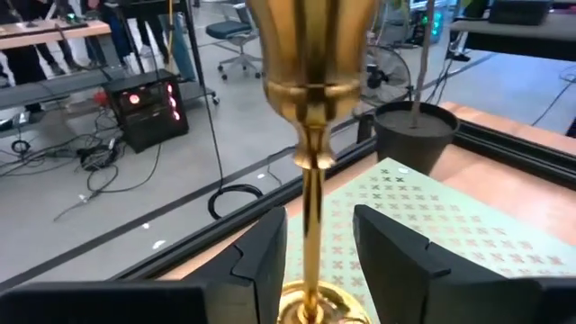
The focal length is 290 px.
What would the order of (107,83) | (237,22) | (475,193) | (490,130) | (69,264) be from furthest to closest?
(237,22), (107,83), (69,264), (490,130), (475,193)

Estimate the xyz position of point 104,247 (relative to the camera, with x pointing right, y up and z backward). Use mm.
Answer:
(-949, -421, -1476)

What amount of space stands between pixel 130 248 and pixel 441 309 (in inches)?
66.14

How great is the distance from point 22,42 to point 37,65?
45.8 cm

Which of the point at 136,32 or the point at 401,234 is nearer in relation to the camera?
the point at 401,234

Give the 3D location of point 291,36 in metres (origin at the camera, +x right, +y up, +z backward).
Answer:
(0.000, 0.028, -0.064)

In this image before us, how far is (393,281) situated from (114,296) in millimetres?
63

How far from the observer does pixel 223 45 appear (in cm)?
380.2

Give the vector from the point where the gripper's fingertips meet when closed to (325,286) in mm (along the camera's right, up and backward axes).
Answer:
(10, -51, -57)

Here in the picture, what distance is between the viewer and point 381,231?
3.20 inches

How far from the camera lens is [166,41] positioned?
249.9cm

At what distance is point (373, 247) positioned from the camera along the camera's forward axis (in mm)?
86

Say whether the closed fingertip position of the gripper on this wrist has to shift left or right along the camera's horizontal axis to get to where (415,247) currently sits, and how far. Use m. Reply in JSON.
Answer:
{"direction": "right", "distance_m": 0.020}

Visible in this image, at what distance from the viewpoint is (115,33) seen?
2306mm

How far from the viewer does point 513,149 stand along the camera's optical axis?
1.627 feet

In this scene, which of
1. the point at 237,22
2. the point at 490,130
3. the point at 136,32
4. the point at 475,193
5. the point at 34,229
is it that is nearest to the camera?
the point at 475,193

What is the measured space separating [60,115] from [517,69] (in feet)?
15.767

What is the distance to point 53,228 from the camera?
159.8 centimetres

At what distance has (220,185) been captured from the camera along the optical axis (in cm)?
184.4

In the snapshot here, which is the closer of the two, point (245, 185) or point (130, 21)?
point (245, 185)

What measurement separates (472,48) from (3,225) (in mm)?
2376

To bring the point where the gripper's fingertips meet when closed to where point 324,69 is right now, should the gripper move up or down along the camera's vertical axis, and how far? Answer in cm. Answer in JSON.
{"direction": "up", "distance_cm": 4.1}

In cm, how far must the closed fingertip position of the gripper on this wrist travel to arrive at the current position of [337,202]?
12.6

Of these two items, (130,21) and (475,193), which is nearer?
(475,193)

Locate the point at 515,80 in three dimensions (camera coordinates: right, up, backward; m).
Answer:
(2.350, 0.880, -3.012)

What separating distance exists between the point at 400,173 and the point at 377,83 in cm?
229.0

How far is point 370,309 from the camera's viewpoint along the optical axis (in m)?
0.161
